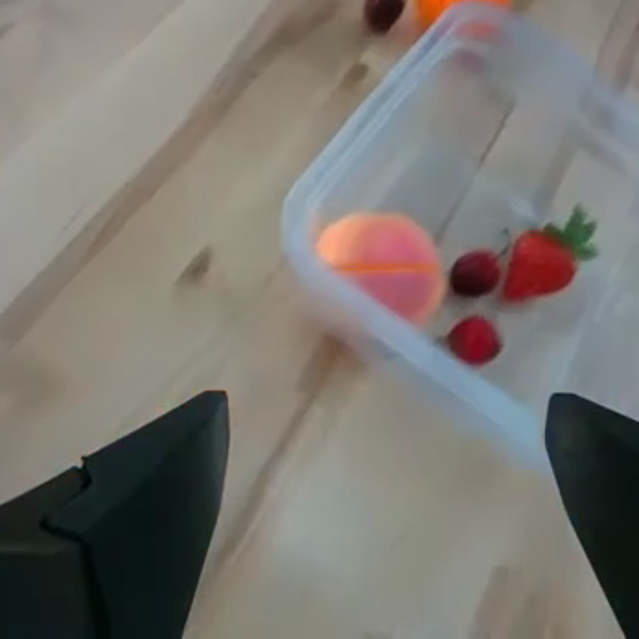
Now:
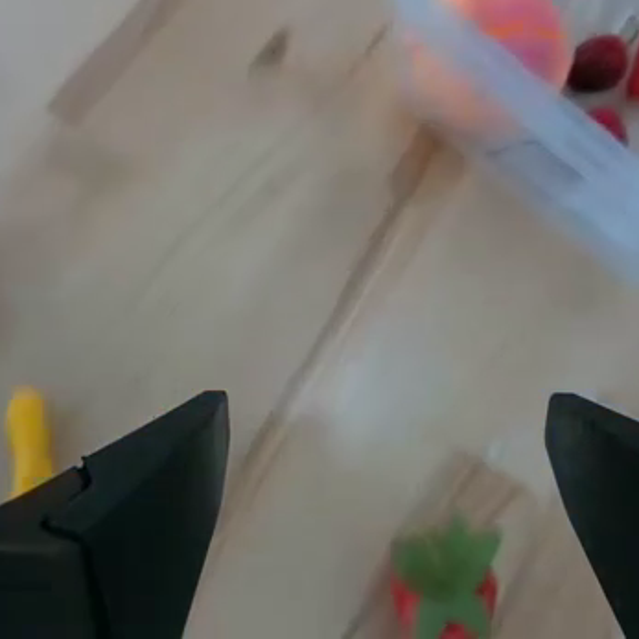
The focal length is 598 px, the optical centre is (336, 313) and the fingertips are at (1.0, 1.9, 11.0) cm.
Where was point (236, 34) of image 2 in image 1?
[164, 256]
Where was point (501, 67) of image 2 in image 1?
[371, 313]
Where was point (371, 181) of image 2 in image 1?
[281, 384]
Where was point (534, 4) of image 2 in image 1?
[408, 244]
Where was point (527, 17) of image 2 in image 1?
[401, 256]
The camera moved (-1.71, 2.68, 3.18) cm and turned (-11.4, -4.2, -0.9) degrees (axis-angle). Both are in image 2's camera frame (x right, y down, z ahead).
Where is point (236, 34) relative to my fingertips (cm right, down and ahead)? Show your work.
Match in image 1: (164, 256)
Lens distortion: small
With the camera's turn undone = (164, 256) rotated by (11.4, 4.2, 0.9) degrees = (207, 132)
Disparity in y = 132 - 34 = 98 px
Pixels from centre = 132 - 313 = -181 px
Depth = (focal length * move down - pixels from centre * move ahead) / disparity = (598 * 2.68 - (-181) * 3.18) / 98 = (1602.64 - (-575.58)) / 98 = 2178.22 / 98 = 22.2 cm
Right of the camera = (x - centre x) * depth / focal length = (236 - 336) * 22.2 / 598 = -3.7 cm
Down from the camera = (y - centre y) * depth / focal length = (34 - 313) * 22.2 / 598 = -10.4 cm
From the fingertips = (right, down, depth) - fingertips = (-3.7, -10.4, 22.2) - (1.0, 1.9, 11.0) = (-4.7, -12.3, 11.2) cm
Between the fingers? no
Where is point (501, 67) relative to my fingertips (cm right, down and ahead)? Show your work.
Match in image 1: (371, 313)
Lens distortion: small
With the camera's turn undone = (371, 313) rotated by (11.4, 4.2, 0.9) degrees = (418, 193)
Disparity in y = 193 - 67 = 126 px
Pixels from centre = 193 - 313 = -120 px
Depth = (focal length * move down - pixels from centre * move ahead) / disparity = (598 * 2.68 - (-120) * 3.18) / 126 = (1602.64 - (-381.6)) / 126 = 1984.24 / 126 = 15.7 cm
Right of the camera = (x - centre x) * depth / focal length = (501 - 336) * 15.7 / 598 = 4.3 cm
Down from the camera = (y - centre y) * depth / focal length = (67 - 313) * 15.7 / 598 = -6.5 cm
From the fingertips = (right, down, depth) - fingertips = (4.3, -6.5, 15.7) - (1.0, 1.9, 11.0) = (3.3, -8.4, 4.7) cm
Between the fingers? no
